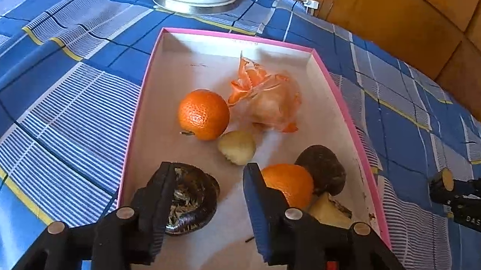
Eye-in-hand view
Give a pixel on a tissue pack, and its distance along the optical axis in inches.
I can't spot any tissue pack.
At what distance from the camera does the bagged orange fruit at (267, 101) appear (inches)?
~6.9 inches
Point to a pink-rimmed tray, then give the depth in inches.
(148, 78), 7.8 inches
